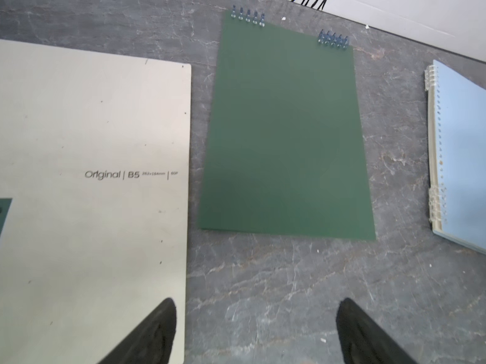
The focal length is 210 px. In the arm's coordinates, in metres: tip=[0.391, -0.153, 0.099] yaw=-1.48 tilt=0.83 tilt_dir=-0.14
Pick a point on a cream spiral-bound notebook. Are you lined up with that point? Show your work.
Cream spiral-bound notebook: pixel (75, 161)
Going straight down, the gripper lands at: (232, 285)
Offset right in the image ≈ -0.139 m
Offset up in the image ≈ 0.095 m
Image right, in the arm's axes = (cos(yaw), sin(yaw)) = (cos(-1.48), sin(-1.48)) = (0.091, -0.996)
Image up, in the arm's axes = (-sin(yaw), cos(yaw)) = (0.996, 0.091)
Move = offset right · image right + offset up · image up = -0.139 · (0.091, -0.996) + 0.095 · (0.996, 0.091) = (0.082, 0.147) m
New position = tip + move = (0.391, -0.153) + (0.082, 0.147) = (0.473, -0.006) m
Length of the move = √(0.082² + 0.147²) = 0.168 m
Lined up (within 0.02 m)? 0.168 ≥ 0.02, so no
